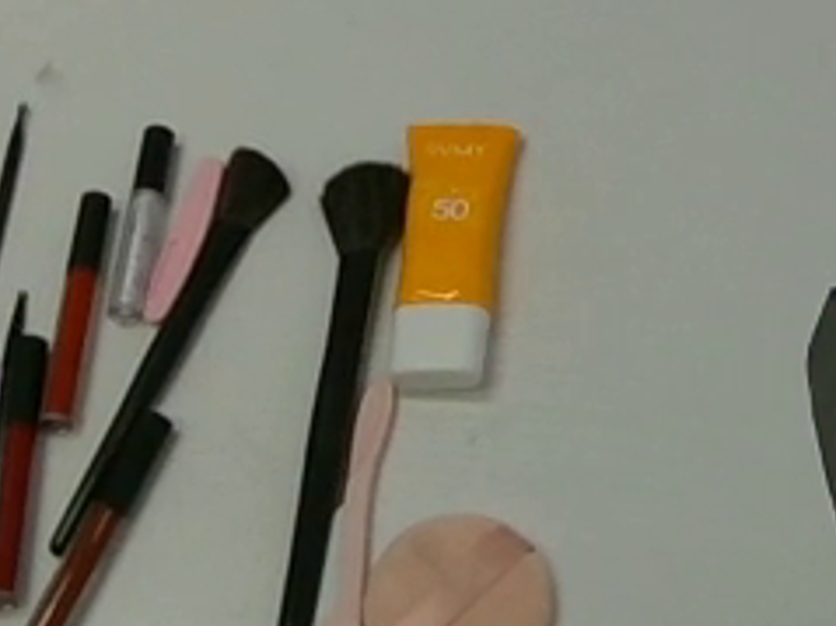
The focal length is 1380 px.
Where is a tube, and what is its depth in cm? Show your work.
Position in the image: (459, 166)
Edge pixels: (403, 252), (497, 261)
Size in pixels = √((497 − 403)² + (261 − 252)²) = 94 px
Real size ≈ 3.5 cm
Distance = focal length × real size / size in pixels = 1380 × 3.5 / 94 = 51.4 cm
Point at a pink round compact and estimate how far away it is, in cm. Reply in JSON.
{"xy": [459, 596], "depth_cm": 43.3}
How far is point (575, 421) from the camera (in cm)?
47.2
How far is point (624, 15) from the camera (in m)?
0.58
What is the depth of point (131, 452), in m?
0.48
